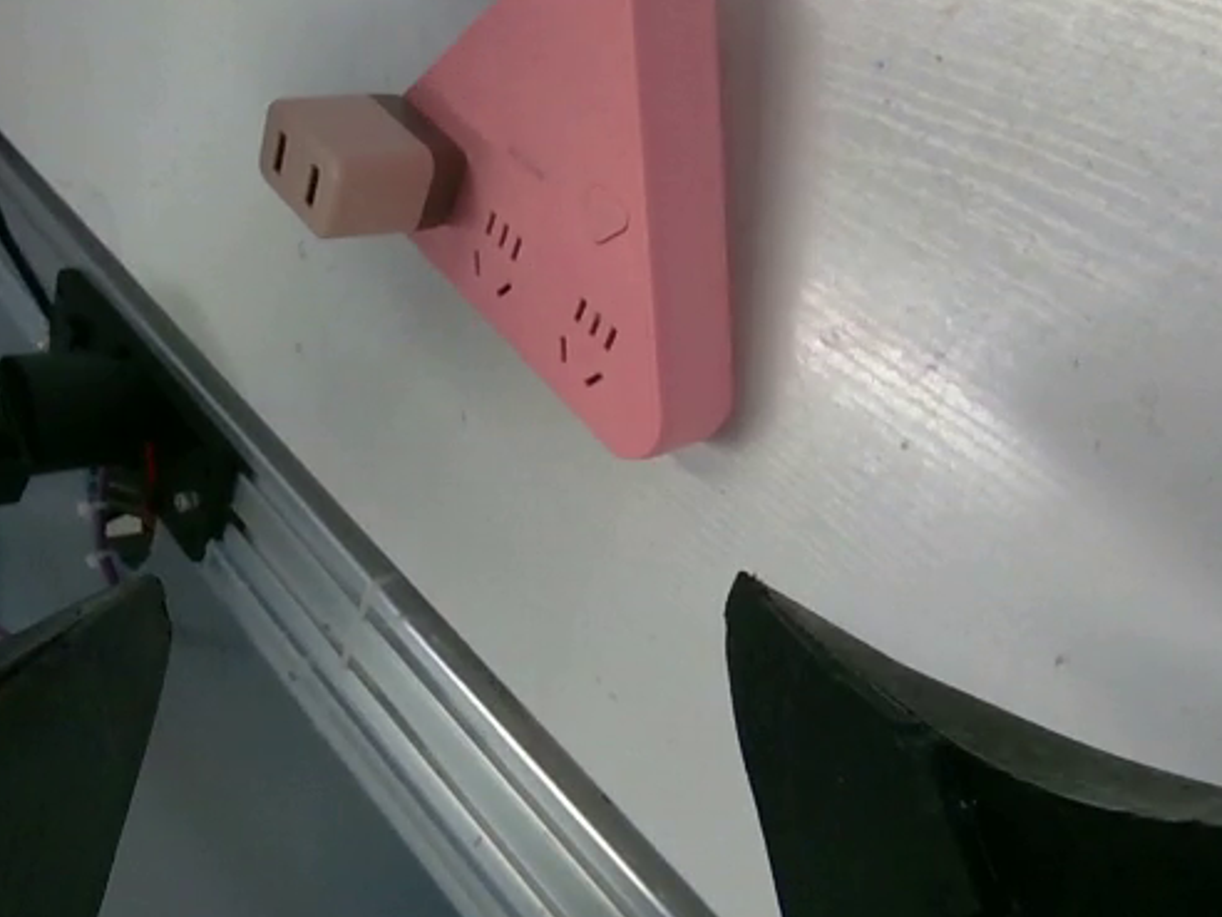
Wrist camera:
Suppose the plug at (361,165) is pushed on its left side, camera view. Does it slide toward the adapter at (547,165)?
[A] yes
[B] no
[A] yes
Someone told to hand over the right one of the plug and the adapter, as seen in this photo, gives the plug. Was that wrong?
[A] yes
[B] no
[A] yes
